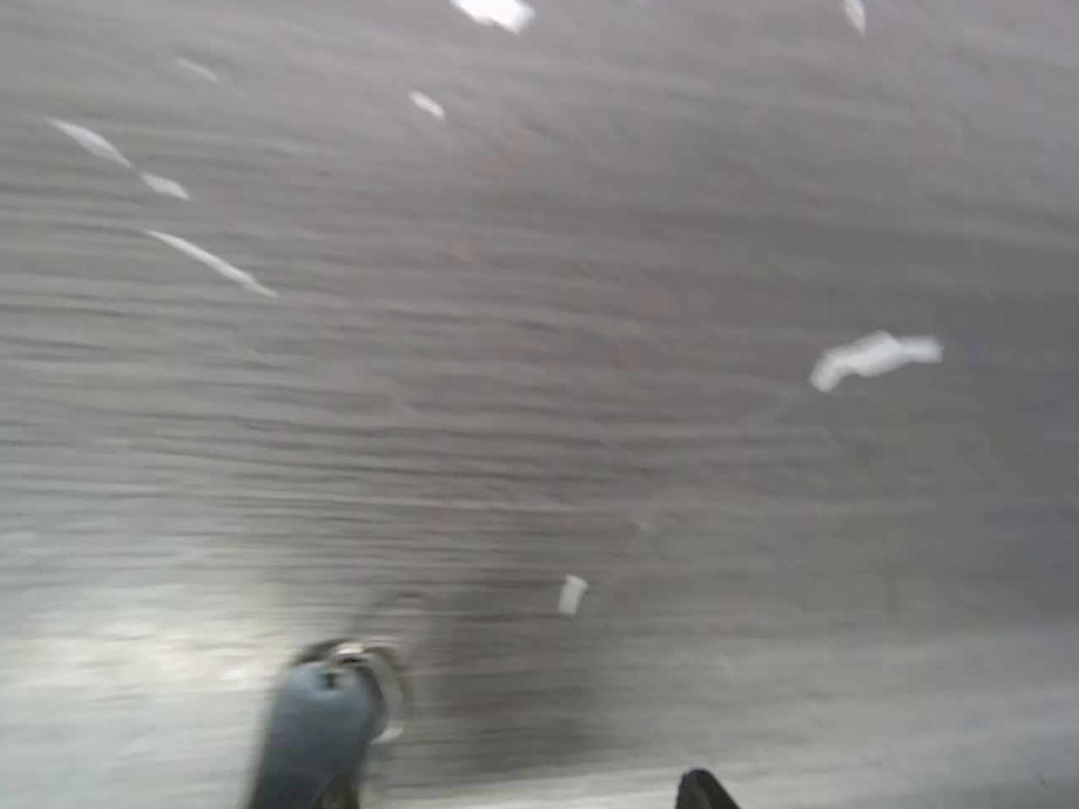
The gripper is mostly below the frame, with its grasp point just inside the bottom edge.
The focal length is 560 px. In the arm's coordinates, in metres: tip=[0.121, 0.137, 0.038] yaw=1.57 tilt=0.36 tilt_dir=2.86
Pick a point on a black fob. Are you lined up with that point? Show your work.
Black fob: at (313, 735)
Going straight down, the gripper lands at: (502, 695)
Error right in the image: about -0.041 m
Error up in the image: about -0.004 m
Image right, in the arm's axes = (cos(yaw), sin(yaw)) = (cos(1.57), sin(1.57)) = (0.001, 1.000)
Image up, in the arm's axes = (-sin(yaw), cos(yaw)) = (-1.000, 0.001)
Move = error right * image right + error up * image up = -0.041 * (0.001, 1.000) + (-0.004) * (-1.000, 0.001) = (0.004, -0.041) m
Target = tip + move = (0.121, 0.137) + (0.004, -0.041) = (0.125, 0.096) m
Length of the move = sqrt(0.004^2 + (-0.041)^2) = 0.041 m
Lined up (within 0.02 m)? 0.041 >= 0.02, so no
